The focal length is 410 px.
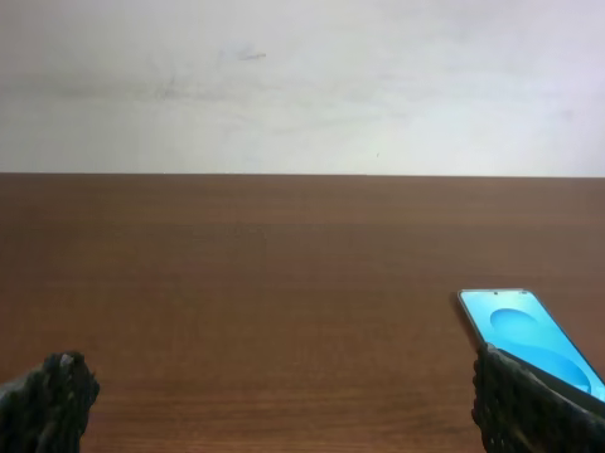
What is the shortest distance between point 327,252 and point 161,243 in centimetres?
18.2

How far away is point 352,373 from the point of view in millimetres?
305

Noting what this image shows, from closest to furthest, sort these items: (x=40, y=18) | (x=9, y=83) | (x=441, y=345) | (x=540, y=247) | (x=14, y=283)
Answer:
(x=441, y=345) → (x=14, y=283) → (x=540, y=247) → (x=40, y=18) → (x=9, y=83)

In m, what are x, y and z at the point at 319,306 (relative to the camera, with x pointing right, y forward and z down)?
(0.015, 0.368, 0.072)

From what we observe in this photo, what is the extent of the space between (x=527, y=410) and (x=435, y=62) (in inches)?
21.63

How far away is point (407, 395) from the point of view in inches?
11.39

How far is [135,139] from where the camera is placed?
581mm

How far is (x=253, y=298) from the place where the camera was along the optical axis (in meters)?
0.373

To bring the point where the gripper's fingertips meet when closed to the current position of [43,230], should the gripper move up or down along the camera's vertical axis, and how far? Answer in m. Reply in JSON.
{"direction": "up", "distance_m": 0.029}

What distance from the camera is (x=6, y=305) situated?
13.87 inches

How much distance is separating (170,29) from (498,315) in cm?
49.4

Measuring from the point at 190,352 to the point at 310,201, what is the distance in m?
0.283

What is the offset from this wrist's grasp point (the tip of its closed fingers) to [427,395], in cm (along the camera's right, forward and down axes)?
(9.3, 19.5, 8.6)

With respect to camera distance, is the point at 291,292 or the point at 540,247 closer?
the point at 291,292

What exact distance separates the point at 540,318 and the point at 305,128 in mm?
374

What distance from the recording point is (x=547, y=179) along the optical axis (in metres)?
0.630

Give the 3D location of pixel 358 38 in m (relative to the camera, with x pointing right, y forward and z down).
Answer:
(0.072, 0.529, -0.243)

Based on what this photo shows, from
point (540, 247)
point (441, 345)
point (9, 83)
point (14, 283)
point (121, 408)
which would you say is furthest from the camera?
point (9, 83)

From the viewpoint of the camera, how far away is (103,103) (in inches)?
21.83

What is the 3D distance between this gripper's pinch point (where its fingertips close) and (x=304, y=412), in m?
0.202

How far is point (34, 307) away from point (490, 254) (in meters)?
0.453

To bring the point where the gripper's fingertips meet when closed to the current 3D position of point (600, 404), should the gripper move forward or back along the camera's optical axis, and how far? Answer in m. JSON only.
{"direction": "back", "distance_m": 0.028}

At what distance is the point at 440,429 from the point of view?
10.53 inches

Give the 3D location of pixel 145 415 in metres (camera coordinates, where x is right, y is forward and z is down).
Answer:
(-0.104, 0.266, 0.126)

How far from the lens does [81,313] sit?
1.141ft

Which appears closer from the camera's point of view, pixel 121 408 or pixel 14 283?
pixel 121 408

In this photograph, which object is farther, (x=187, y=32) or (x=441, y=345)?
(x=187, y=32)
